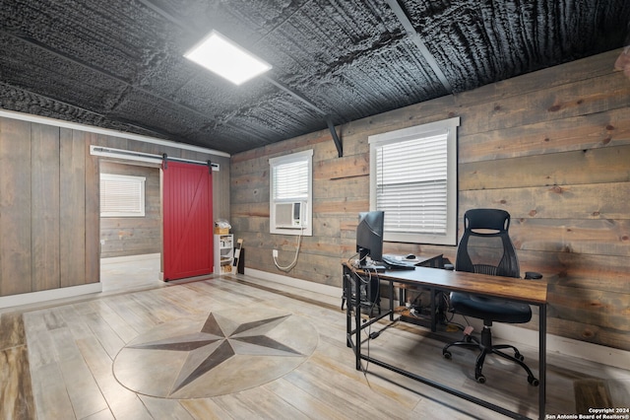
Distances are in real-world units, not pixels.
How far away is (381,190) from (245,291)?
257 centimetres

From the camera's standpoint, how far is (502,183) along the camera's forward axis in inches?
102

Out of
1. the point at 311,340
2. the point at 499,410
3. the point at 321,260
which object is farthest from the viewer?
the point at 321,260

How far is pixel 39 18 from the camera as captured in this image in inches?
78.6

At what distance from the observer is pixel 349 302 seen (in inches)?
87.8

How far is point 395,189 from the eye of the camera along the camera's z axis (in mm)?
3318

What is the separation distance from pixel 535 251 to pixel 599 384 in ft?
3.26

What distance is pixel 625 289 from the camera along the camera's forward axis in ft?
6.90

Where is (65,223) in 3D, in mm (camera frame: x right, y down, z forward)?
(-3653, 195, 4012)

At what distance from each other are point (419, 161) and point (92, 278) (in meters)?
5.01

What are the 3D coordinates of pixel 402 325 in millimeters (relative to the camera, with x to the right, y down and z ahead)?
(927, 1231, 2916)

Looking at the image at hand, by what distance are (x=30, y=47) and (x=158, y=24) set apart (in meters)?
1.32

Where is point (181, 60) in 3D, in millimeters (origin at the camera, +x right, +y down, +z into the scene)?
(-1216, -1360, 2498)

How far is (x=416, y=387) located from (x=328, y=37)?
266cm

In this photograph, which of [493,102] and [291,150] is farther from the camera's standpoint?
[291,150]

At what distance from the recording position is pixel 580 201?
226cm

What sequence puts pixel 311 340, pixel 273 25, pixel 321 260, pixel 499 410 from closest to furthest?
pixel 499 410, pixel 273 25, pixel 311 340, pixel 321 260

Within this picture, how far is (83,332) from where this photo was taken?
109 inches

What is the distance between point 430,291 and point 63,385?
313 cm

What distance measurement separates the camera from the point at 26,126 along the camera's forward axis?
3.71 m

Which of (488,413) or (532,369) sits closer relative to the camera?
(488,413)

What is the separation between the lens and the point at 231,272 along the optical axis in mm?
5562
